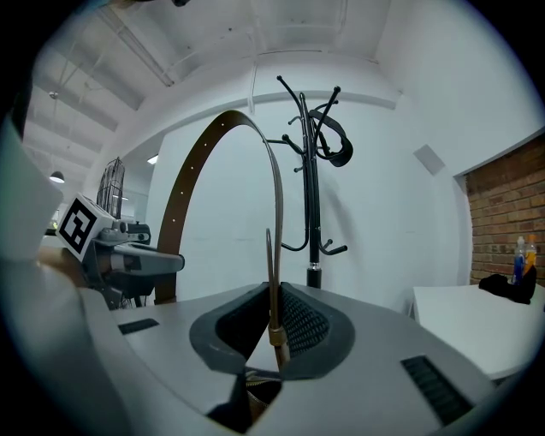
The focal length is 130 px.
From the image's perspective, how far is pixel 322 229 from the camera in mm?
668

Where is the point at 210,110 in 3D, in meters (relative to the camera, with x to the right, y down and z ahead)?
(-0.557, -0.964, 0.905)

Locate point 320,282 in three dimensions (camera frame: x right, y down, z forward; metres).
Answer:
(0.154, 0.208, 0.378)

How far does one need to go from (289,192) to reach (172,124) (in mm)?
1436

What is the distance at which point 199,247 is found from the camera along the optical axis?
2.569ft

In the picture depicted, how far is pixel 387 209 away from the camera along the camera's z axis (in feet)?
2.008

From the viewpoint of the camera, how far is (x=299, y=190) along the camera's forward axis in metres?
0.716

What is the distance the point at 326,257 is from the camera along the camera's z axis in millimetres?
644

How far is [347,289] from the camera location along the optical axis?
1.967 feet

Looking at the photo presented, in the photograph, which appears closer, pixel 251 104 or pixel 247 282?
pixel 247 282

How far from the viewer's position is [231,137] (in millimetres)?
852

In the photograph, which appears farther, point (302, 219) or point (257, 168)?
point (257, 168)

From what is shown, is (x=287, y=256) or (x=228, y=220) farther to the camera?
(x=228, y=220)

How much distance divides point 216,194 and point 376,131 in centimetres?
122.8

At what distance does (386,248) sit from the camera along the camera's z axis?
0.586 metres

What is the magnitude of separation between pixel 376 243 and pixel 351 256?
16.8 centimetres

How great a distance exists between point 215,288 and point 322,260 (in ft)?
2.229

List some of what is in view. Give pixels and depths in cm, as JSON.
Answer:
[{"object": "rack", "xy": [311, 197], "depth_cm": 40.7}]
